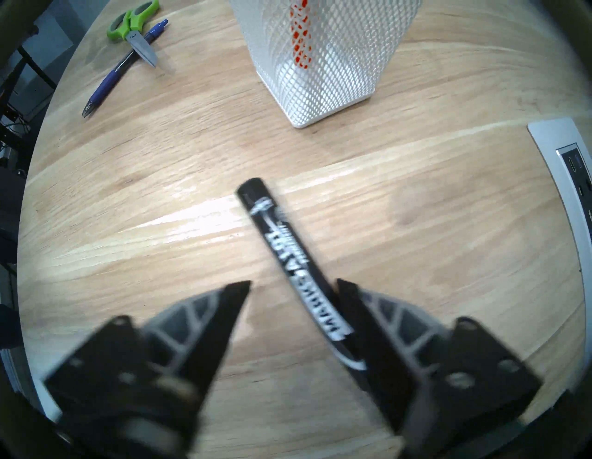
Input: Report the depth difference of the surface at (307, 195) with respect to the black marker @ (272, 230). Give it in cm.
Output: 2.2cm.
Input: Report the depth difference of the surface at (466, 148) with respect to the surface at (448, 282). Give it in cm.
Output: 2.1cm.
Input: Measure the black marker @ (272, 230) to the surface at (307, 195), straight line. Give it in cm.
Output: 3.7cm.
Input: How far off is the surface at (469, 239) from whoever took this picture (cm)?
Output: 13.1cm.
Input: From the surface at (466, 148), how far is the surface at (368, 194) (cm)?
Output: 8.6cm.
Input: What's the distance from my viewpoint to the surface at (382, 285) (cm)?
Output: 12.8cm.
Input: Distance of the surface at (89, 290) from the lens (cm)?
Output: 13.7cm.
